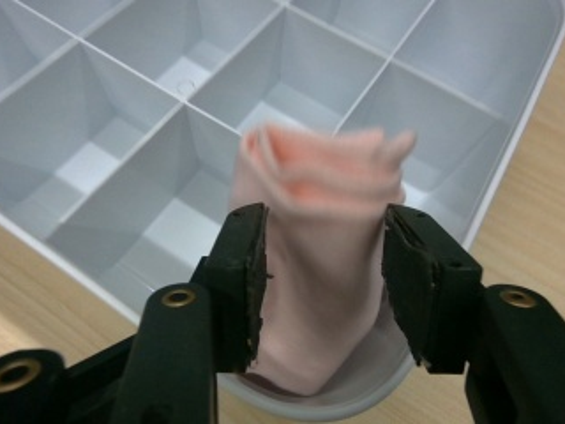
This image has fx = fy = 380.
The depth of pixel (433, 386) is 17.8 cm.
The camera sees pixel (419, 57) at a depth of 24.5 cm.
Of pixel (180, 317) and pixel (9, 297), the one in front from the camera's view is pixel (180, 317).
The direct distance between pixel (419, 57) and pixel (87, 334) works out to 24.7 cm.
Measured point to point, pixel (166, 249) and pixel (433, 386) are 14.5 cm apart.
